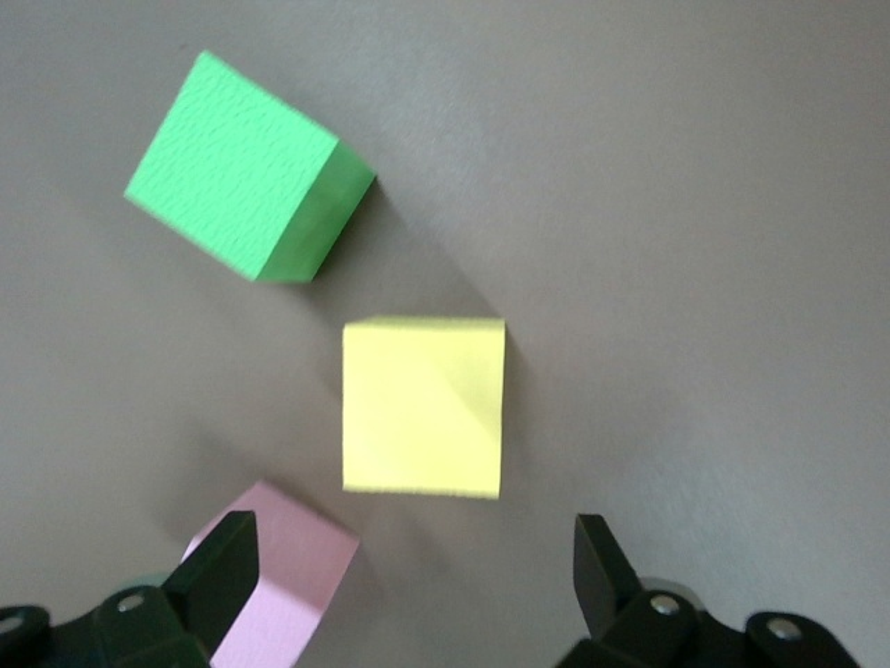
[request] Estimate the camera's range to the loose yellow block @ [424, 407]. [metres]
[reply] 0.200
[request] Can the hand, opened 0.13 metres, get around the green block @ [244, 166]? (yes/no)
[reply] Yes
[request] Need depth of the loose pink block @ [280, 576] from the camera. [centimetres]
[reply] 22.1
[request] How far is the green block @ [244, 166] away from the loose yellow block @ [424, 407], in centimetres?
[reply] 10.9
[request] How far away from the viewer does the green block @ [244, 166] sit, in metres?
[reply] 0.194
